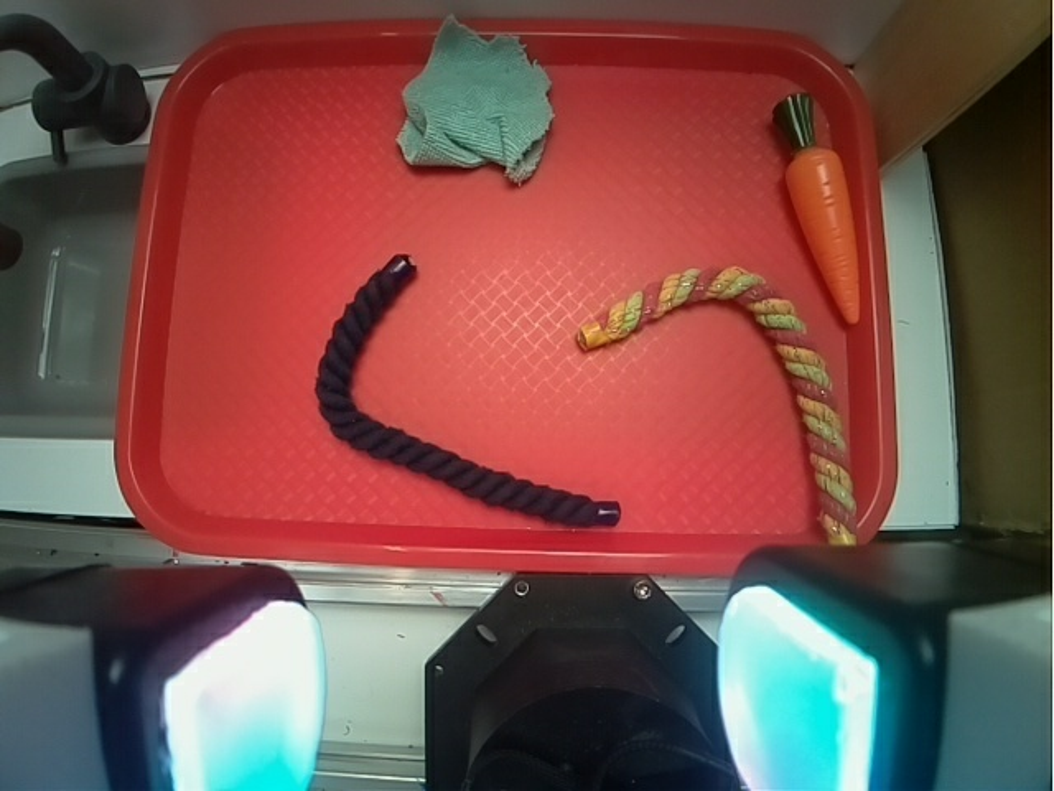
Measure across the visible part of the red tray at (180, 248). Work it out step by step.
Real size ~ 41.4 cm
Edge pixels: (131, 290), (887, 302)
Apparent size = sqrt((887 - 131)**2 + (302 - 290)**2) = 756 px
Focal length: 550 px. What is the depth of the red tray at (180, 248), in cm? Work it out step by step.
Depth = focal length * real size / apparent size = 550 * 41.4 / 756 = 30.1 cm
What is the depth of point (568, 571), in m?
0.27
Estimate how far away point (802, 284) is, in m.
0.29
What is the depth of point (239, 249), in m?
0.31
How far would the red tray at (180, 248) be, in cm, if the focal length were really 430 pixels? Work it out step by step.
Depth = focal length * real size / apparent size = 430 * 41.4 / 756 = 23.5 cm
